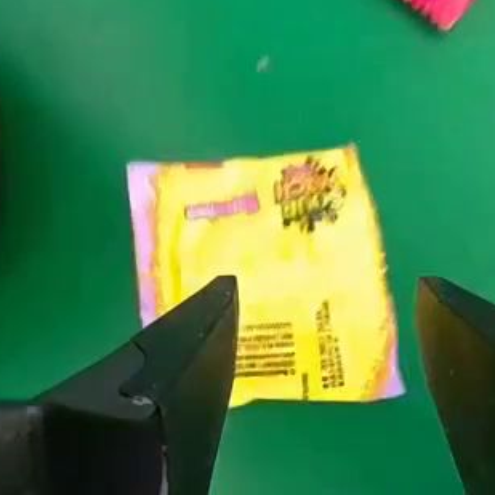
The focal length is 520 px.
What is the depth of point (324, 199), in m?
0.161
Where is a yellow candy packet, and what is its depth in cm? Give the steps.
Location: (260, 220)
Edge pixels: (140, 292), (385, 270)
Size in the image = √((385 − 140)² + (292 − 270)²) = 246 px
Physical size ≈ 7.6 cm
Depth = focal length × physical size / size in the image = 520 × 7.6 / 246 = 16.1 cm
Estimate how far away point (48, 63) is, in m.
0.179
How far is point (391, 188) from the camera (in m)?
0.167
